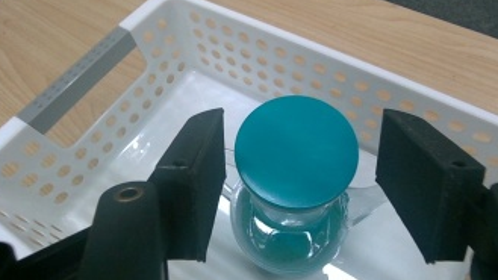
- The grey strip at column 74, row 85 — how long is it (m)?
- 0.078 meters
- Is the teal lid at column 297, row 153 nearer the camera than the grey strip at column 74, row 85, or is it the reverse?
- The teal lid
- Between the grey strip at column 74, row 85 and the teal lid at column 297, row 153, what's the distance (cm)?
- 16.4 centimeters
